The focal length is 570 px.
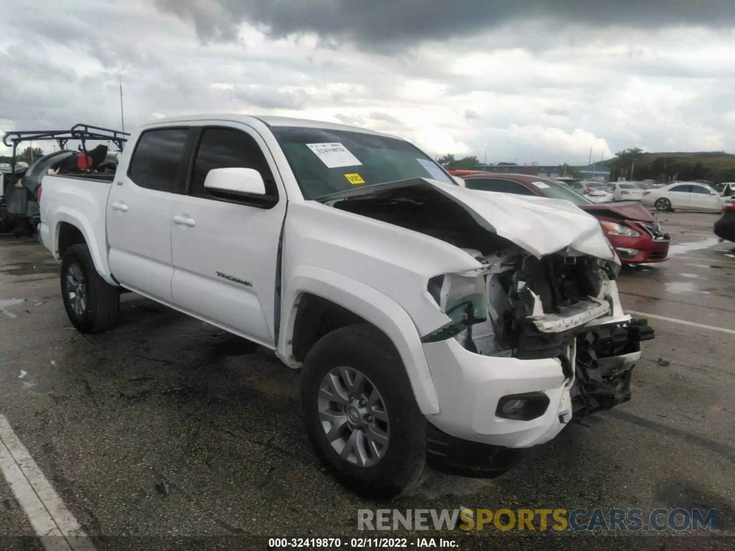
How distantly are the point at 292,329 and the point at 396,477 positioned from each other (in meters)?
0.93

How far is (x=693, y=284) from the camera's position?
8.10 m

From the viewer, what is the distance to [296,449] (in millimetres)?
3123

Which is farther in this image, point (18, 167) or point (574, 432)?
point (18, 167)

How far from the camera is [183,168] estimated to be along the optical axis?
12.6 feet

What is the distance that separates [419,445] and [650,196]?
2757cm

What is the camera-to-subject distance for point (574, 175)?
65.8 m

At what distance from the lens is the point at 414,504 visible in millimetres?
2672

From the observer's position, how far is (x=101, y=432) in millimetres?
3260

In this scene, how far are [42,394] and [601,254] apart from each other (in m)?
3.57

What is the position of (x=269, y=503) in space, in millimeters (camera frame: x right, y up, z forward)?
(-454, -1058, 2643)

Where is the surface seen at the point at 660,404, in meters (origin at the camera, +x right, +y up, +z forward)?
(1.98, -0.87, 3.85)

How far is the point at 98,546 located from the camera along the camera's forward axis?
7.66 feet

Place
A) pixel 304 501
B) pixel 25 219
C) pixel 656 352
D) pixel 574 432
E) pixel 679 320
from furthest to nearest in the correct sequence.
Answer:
pixel 25 219, pixel 679 320, pixel 656 352, pixel 574 432, pixel 304 501

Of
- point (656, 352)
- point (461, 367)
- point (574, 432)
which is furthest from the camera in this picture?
point (656, 352)

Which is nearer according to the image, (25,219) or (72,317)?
(72,317)

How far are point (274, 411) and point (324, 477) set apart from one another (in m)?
0.84

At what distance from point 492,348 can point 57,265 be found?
27.1ft

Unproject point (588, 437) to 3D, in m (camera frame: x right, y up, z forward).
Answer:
(1.30, -0.96, 3.35)

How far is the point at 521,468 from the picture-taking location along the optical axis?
3.03 metres

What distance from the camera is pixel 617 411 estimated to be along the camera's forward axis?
3734 millimetres

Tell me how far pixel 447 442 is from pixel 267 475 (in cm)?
101

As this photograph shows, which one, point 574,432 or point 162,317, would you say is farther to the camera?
point 162,317
